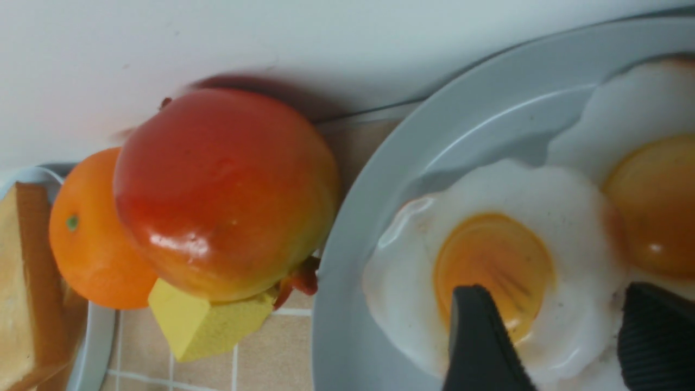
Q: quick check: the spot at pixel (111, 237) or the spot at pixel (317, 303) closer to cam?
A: the spot at pixel (317, 303)
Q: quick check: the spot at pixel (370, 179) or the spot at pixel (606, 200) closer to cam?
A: the spot at pixel (606, 200)
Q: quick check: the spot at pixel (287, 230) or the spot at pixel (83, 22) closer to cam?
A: the spot at pixel (83, 22)
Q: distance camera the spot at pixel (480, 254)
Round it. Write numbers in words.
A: fifteen centimetres
